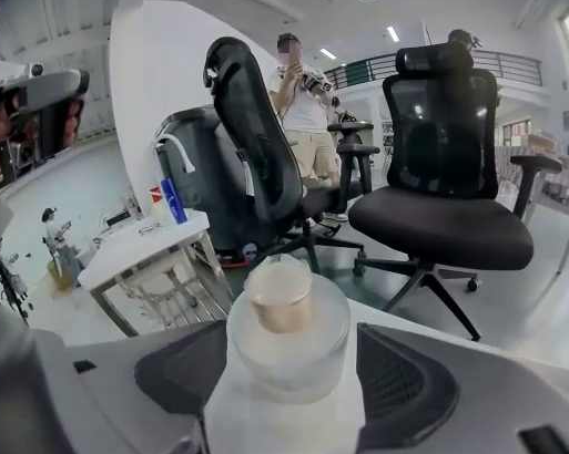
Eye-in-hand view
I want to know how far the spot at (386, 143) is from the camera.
175.5 in
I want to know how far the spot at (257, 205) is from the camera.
28.8 in
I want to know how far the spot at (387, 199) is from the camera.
20.0 in
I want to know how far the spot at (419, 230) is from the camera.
13.0 in
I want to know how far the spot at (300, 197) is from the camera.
24.8 in
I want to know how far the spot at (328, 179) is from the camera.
32.9 in
